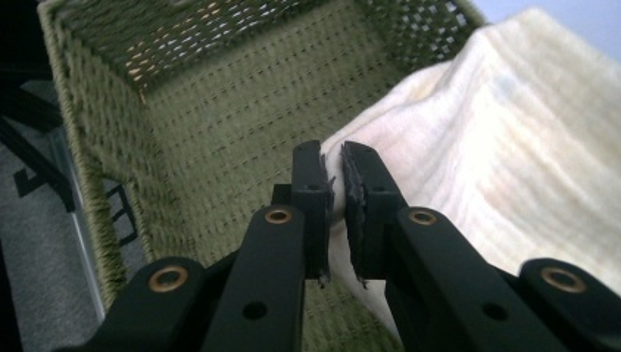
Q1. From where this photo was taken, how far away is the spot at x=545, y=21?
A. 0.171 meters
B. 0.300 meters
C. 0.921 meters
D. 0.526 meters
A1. A

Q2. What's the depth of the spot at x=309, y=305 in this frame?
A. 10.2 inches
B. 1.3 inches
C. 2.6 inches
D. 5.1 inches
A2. A

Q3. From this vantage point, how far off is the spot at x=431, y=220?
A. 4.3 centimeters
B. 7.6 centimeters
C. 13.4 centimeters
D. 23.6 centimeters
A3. B

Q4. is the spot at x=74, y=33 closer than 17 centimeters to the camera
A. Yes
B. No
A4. B

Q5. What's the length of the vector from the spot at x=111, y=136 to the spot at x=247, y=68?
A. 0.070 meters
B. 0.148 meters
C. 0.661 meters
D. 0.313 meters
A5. B

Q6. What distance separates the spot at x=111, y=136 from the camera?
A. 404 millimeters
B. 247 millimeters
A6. B

